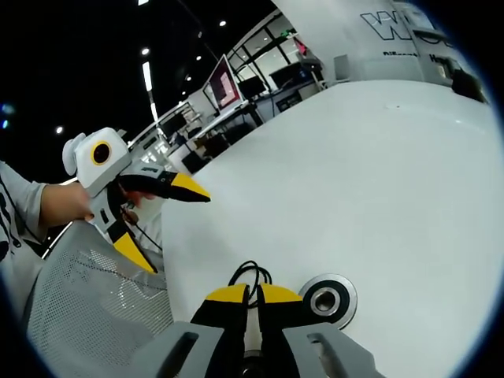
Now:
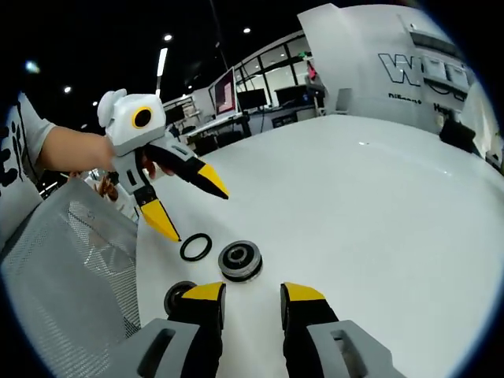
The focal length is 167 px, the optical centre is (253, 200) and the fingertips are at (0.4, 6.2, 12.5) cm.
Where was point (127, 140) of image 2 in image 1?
[95, 179]
